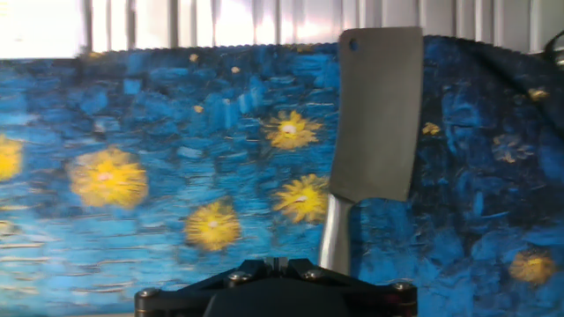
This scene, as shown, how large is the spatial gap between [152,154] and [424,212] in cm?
27.4

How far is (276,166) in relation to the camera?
0.390m

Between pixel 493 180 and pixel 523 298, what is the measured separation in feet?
0.413

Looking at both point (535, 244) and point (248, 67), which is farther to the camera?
point (535, 244)

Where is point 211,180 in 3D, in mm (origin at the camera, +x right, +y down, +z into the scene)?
(-71, 25, 386)

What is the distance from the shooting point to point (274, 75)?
0.390 meters

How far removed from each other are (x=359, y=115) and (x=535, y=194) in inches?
7.94

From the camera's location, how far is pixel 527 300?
0.413 metres

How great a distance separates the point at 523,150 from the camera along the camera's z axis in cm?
41.0

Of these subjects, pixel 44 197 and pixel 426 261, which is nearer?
pixel 44 197

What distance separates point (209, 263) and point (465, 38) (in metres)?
0.341

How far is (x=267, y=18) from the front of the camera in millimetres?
392

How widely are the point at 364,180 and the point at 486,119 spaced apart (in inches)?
5.56

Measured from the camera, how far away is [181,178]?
384 mm

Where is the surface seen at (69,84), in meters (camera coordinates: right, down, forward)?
(-0.202, -0.066, 0.375)

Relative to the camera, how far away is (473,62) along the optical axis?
1.316ft

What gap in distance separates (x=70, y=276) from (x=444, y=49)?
1.383 ft

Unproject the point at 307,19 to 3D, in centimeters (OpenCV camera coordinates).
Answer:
(2.2, -13.4, 39.5)

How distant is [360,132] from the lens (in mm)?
393

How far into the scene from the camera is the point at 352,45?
0.392m
